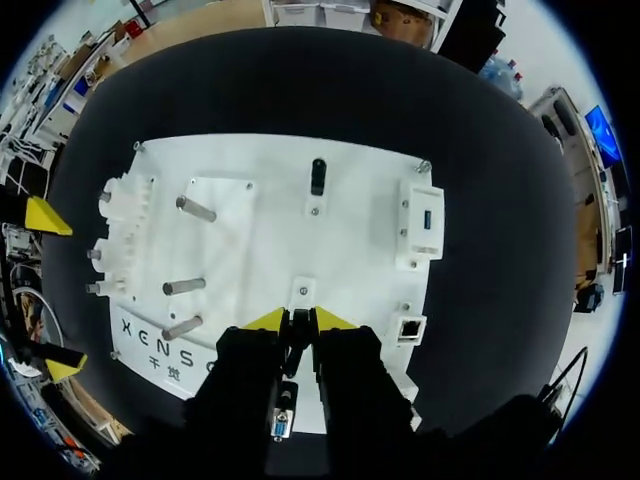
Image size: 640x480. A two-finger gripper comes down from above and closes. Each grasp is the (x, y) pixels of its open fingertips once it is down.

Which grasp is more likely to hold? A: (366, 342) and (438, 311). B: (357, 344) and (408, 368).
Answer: A

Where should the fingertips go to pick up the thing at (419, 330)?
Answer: [[377, 329], [429, 329]]

